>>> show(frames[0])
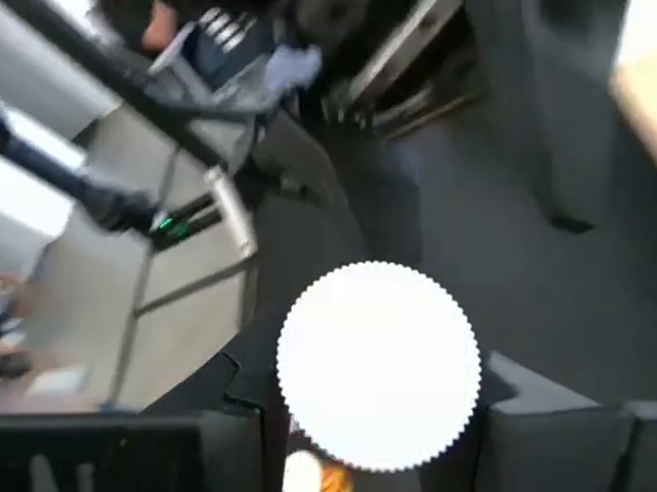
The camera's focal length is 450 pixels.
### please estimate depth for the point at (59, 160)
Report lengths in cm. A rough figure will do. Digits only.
73

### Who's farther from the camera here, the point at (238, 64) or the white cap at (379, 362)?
point at (238, 64)

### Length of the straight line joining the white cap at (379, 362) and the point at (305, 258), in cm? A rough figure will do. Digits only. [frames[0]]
59

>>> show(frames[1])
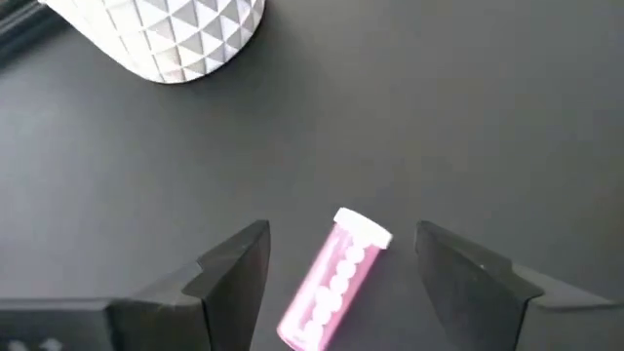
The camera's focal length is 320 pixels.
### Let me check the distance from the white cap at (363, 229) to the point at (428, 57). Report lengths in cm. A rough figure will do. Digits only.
11

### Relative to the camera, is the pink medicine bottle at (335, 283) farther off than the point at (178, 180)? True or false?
False.

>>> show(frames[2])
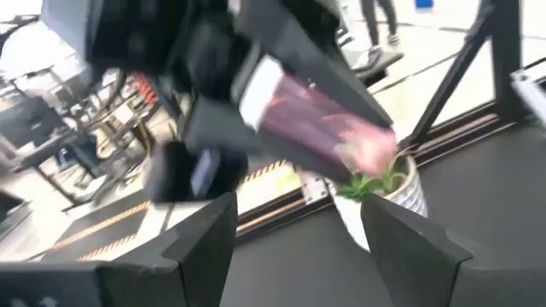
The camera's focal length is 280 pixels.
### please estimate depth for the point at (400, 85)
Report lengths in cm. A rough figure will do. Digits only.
254

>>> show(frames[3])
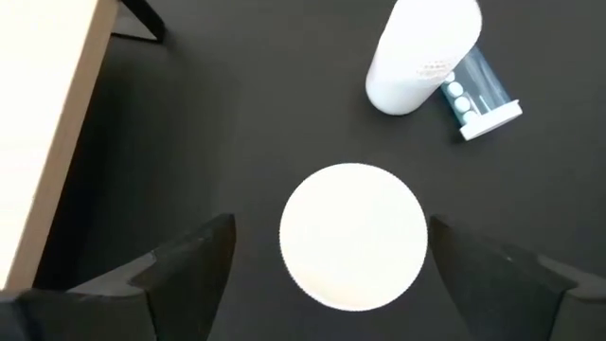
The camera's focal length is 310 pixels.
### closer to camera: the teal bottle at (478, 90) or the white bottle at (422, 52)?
white bottle

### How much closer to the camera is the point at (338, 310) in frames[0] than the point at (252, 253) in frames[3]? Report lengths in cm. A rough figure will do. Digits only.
10

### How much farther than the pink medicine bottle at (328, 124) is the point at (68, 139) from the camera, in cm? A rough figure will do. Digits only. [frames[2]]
338

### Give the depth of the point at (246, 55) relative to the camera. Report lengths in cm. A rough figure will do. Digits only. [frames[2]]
14

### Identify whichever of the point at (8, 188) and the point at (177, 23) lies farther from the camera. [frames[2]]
point at (8, 188)

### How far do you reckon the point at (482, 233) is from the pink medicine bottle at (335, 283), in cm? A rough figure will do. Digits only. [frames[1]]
7

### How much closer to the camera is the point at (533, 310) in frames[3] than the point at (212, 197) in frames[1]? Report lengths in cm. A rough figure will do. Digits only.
12

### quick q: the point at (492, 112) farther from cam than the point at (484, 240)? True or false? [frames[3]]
True.

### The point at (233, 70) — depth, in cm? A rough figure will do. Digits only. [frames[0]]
217

